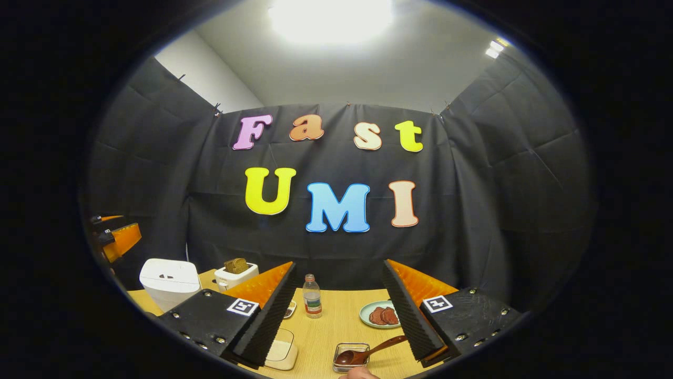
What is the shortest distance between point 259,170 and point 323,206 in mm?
474

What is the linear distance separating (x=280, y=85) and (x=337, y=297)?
2.837 meters

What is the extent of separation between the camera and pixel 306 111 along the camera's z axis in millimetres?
1063

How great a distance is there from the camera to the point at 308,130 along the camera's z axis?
1.025 meters

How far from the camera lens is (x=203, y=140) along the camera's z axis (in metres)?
0.992

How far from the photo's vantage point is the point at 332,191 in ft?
3.079

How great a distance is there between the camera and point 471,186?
717 mm

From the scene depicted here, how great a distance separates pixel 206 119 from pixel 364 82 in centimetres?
195.3

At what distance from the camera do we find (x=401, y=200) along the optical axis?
89.7cm

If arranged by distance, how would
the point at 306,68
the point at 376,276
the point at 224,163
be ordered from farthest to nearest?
1. the point at 306,68
2. the point at 224,163
3. the point at 376,276

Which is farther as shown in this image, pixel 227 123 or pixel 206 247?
pixel 227 123

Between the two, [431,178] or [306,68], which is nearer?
[431,178]

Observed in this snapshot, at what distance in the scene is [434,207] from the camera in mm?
872

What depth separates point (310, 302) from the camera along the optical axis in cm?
44.7

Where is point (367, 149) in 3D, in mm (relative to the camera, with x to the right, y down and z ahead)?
(179, -291, 980)

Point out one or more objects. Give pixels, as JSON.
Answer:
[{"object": "spoon", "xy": [368, 351]}, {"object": "table", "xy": [326, 326]}]

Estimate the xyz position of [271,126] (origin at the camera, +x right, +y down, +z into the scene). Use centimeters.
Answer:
(-46.5, -52.1, 103.4)

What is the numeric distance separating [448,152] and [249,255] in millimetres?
1467
